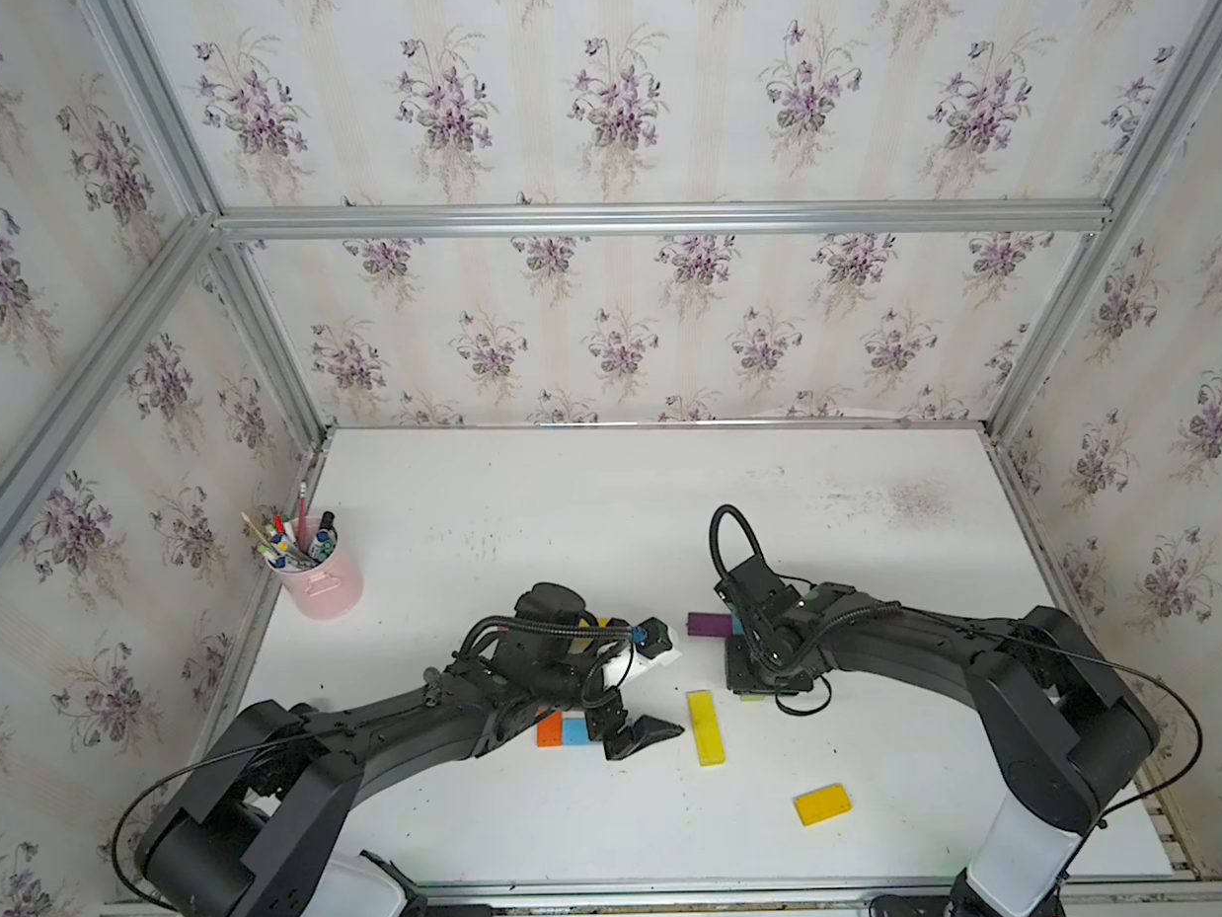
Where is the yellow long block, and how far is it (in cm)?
(710, 740), 88.4 cm
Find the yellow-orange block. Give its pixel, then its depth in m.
(822, 804), 0.839 m
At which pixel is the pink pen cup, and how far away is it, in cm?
(330, 589), 94.8 cm
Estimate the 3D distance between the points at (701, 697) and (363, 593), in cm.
50.1
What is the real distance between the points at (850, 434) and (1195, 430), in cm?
48.5
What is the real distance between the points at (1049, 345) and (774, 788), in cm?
80.6
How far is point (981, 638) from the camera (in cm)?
53.1
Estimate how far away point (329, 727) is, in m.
0.49
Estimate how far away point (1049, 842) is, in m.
0.53
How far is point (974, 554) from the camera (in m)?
1.08
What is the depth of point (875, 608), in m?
0.62
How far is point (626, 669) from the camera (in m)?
0.69
